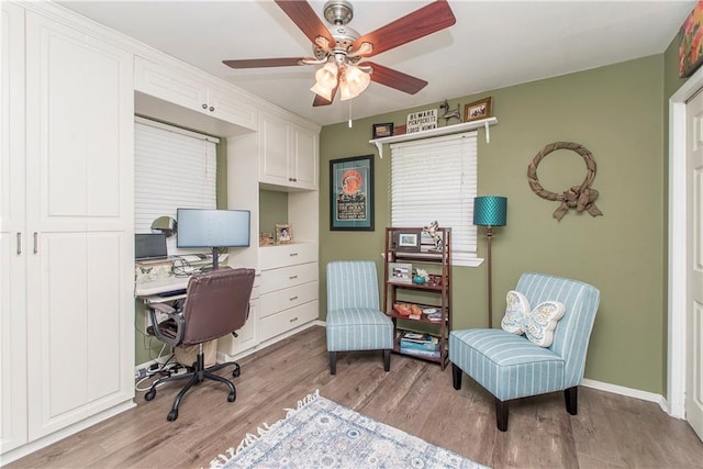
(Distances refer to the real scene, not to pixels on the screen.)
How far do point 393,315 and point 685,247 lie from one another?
209 cm

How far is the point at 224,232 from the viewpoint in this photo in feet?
8.95

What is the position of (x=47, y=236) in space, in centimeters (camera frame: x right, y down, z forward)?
(-171, 1, 168)

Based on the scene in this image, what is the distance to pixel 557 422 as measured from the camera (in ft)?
6.27

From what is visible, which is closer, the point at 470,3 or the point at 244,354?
the point at 470,3

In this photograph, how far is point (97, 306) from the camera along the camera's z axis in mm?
1879

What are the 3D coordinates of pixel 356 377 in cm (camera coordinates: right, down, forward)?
(4, 118, 248)

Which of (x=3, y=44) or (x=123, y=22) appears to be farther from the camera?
(x=123, y=22)

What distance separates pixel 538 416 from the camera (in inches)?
77.4

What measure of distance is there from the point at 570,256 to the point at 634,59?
1493mm

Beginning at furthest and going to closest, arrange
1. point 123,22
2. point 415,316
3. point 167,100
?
point 415,316
point 167,100
point 123,22

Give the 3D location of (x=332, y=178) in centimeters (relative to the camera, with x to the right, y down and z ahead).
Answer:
(-23, -68, 363)

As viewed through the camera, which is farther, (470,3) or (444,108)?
(444,108)

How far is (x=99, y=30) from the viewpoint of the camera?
185 centimetres

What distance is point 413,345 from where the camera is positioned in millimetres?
2801

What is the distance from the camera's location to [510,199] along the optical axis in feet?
8.61

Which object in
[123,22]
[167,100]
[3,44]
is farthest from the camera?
[167,100]

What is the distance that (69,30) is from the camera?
5.73ft

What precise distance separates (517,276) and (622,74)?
5.56ft

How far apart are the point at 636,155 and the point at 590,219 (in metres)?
0.53

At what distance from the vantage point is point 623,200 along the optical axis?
2.22 m

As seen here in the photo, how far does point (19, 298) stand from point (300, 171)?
96.0 inches

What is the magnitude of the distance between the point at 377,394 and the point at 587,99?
2.79 metres
